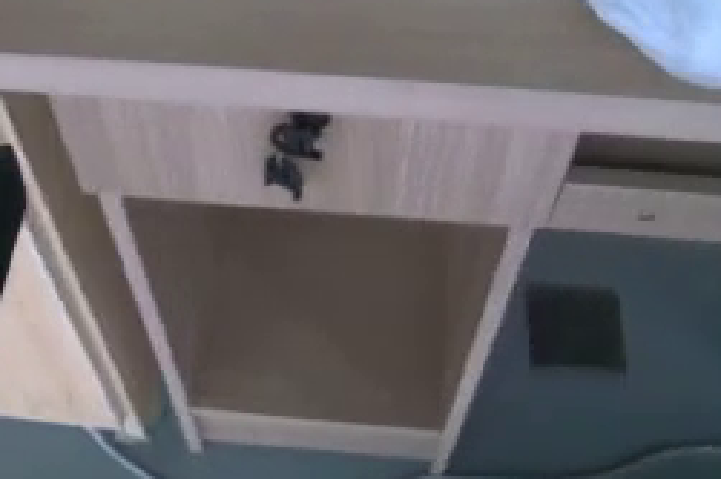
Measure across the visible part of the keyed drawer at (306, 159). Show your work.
Actual size: about 27.7 cm
Opposite edges: (67, 142), (562, 179)
Size in pixels = sqrt((562 - 67)^2 + (179 - 142)^2) = 496 px
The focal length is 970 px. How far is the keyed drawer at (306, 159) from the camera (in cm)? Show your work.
Depth = focal length * actual size / size in pixels = 970 * 27.7 / 496 = 54.2 cm
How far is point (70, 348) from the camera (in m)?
0.823
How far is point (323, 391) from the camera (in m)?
0.973
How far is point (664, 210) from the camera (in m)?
0.548
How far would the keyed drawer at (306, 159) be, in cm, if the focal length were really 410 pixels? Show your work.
Depth = focal length * actual size / size in pixels = 410 * 27.7 / 496 = 22.9 cm
